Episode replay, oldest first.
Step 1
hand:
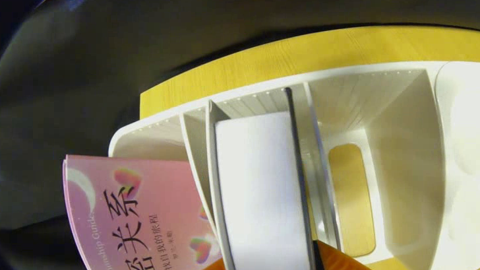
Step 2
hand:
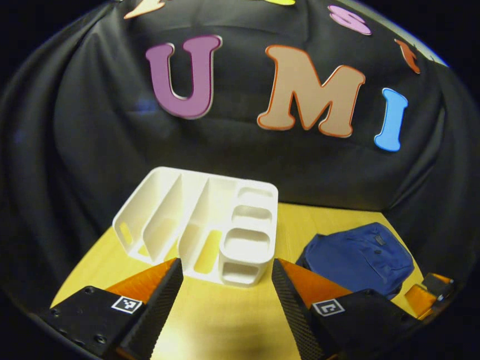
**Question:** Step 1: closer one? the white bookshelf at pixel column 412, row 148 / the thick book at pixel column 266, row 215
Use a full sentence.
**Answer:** Of the thick book at pixel column 266, row 215 and the white bookshelf at pixel column 412, row 148, the one nearer the lens is the thick book.

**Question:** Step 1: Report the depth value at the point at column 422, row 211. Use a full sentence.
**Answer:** The camera sees the point at column 422, row 211 at a depth of 0.118 m.

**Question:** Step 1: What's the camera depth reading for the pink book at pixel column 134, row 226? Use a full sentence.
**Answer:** The distance from the camera to the pink book at pixel column 134, row 226 is 0.125 m.

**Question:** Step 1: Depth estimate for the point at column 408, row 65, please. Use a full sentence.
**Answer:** The distance from the camera to the point at column 408, row 65 is 0.093 m.

